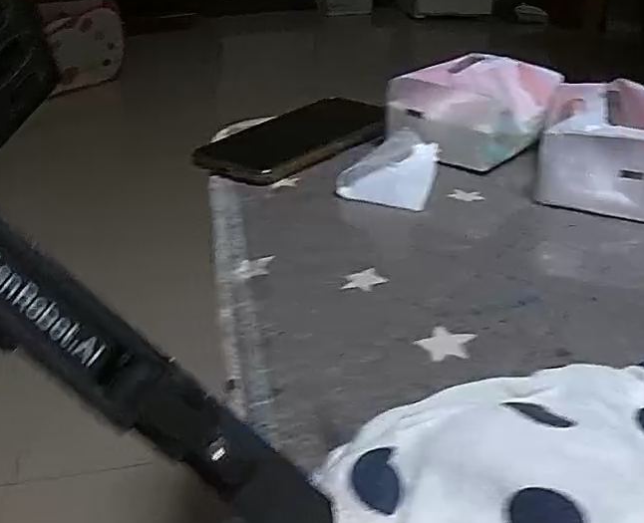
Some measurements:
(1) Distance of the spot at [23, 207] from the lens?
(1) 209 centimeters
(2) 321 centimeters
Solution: 1
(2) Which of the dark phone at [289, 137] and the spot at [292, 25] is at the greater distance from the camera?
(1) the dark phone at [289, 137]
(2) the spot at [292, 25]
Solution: 2
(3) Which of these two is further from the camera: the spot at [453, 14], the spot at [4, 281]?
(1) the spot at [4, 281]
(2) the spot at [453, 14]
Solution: 2
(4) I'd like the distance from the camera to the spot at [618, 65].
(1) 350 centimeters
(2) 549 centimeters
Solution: 1
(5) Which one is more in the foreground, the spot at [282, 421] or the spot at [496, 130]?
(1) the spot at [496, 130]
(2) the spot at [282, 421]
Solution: 2
